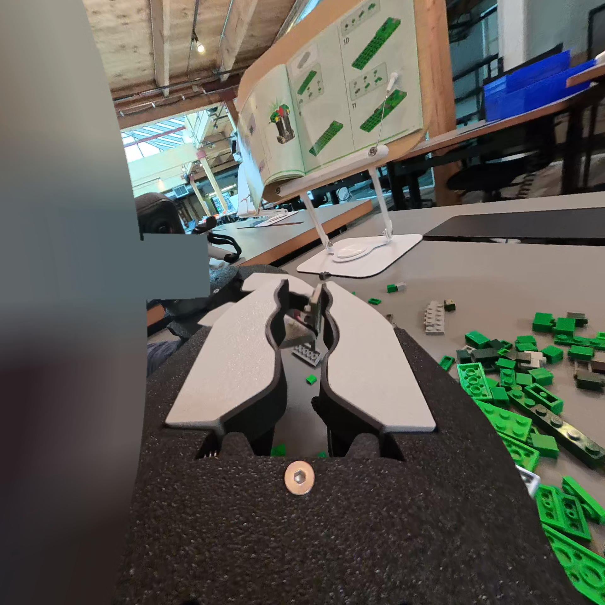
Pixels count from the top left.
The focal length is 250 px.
Input: Where along the depth axis is the spot at (406, 250), counting from the camera? No need to be exact.
Output: Roughly 43 centimetres.
Input: I want to know how far the spot at (346, 321) is from the camera. No need to be exact.
Output: Roughly 10 centimetres.
Input: hey which is further back, the spot at (416, 439) or the spot at (562, 592)
Output: The spot at (416, 439).
Input: I'd like the distance from the camera to the spot at (287, 140). No need to be exact.
Output: Roughly 43 centimetres.
Input: How far is the spot at (406, 250) located from the spot at (562, 592)? No need to be exact.
Output: Roughly 43 centimetres.
Input: Estimate how far from the lens the spot at (458, 321) is. No need to be exact.
Output: Roughly 25 centimetres.
Input: How far away does the spot at (218, 29) sit from the point where this was shot? No need to be exact.
Output: Roughly 415 centimetres.
